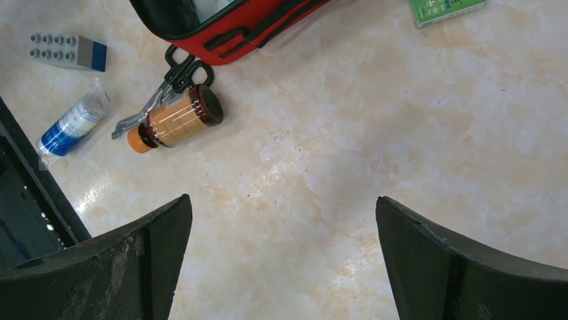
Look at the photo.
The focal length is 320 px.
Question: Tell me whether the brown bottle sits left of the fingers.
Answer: Yes.

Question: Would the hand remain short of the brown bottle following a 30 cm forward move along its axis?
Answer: No.

